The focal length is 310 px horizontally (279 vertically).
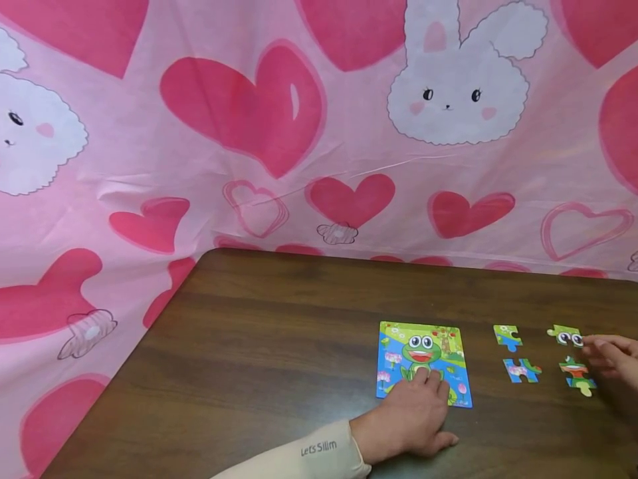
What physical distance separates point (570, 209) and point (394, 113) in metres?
0.375

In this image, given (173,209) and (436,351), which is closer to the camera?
(436,351)

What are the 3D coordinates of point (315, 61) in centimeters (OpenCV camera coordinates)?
(-0.3, -24.6, 38.5)

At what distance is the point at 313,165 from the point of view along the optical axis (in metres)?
0.504

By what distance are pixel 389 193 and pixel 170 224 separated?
16.87 inches

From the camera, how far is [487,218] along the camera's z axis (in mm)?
550

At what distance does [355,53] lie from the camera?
369mm

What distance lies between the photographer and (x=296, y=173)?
1.713 ft

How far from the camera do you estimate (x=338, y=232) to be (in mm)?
643

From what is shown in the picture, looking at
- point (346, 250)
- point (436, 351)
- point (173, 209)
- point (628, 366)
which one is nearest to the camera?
point (628, 366)

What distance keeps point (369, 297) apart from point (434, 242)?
0.187 m

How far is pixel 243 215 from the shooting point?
2.210 feet

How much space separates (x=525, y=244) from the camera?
58.7 centimetres

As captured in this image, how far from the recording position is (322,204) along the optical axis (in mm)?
578

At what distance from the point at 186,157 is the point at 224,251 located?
318 millimetres

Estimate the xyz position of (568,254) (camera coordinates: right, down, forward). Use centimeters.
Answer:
(50.6, 3.3, 57.8)

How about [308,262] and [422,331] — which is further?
[308,262]

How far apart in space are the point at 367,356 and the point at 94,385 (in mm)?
438

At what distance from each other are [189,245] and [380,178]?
1.400ft

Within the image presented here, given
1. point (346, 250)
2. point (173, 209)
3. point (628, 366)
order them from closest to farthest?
1. point (628, 366)
2. point (173, 209)
3. point (346, 250)

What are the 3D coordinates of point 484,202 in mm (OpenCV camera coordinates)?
(295, -73, 520)

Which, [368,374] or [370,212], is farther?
[370,212]

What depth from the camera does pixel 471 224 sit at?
56.6cm
